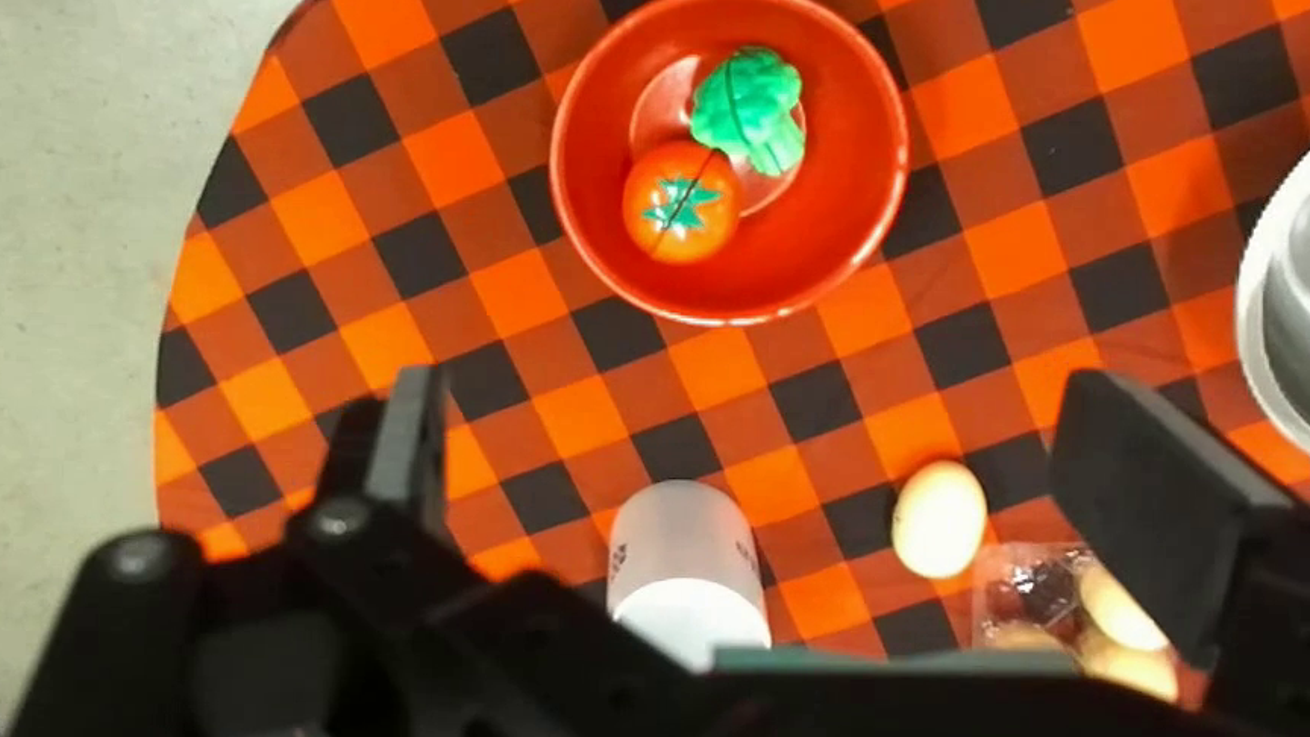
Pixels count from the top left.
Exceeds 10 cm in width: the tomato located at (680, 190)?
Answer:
no
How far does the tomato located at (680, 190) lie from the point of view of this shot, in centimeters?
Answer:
Maybe 56.1 cm.
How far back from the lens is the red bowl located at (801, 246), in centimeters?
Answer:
The red bowl located at (801, 246) sits about 56.1 cm away.
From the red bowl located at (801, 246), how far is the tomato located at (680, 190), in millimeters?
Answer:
Around 67 mm.
